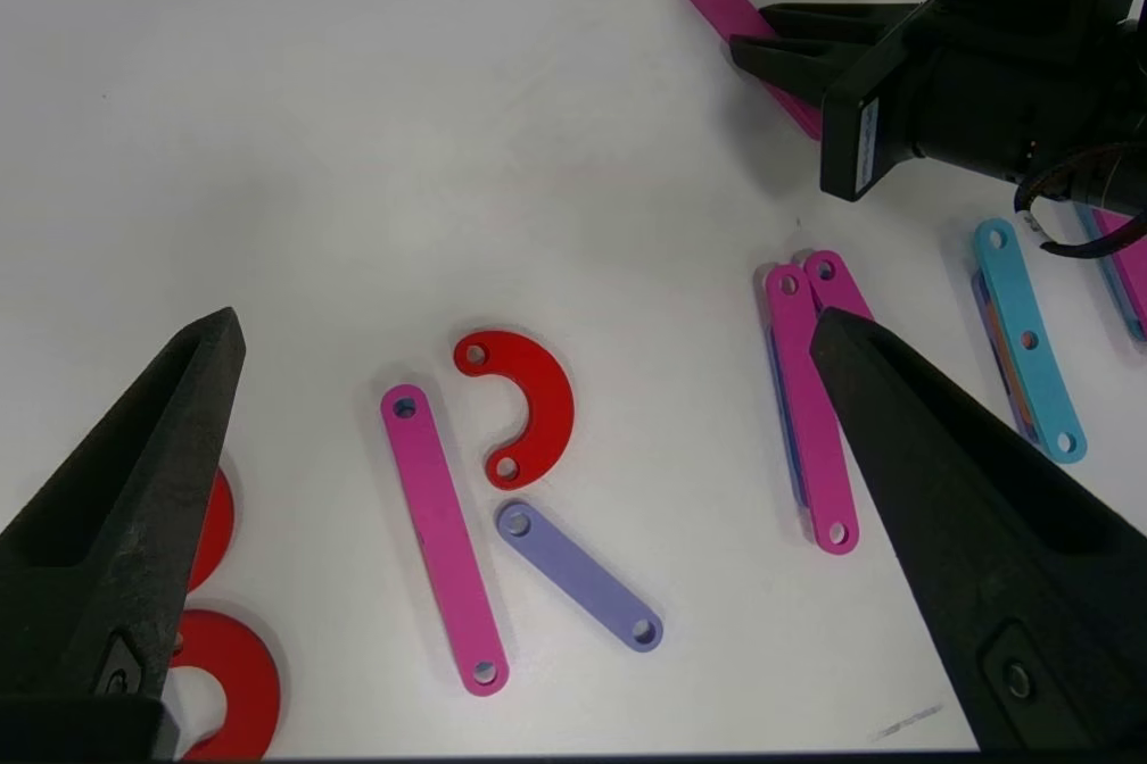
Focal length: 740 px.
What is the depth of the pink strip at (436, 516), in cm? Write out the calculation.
True size ≈ 13.2 cm
Endpoints: (397, 387), (490, 694)
Apparent size = √((490 − 397)² + (694 − 387)²) = 321 px
Depth = focal length × true size / apparent size = 740 × 13.2 / 321 = 30.4 cm
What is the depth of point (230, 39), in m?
0.323
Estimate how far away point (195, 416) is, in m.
0.102
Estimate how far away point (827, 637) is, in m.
0.327
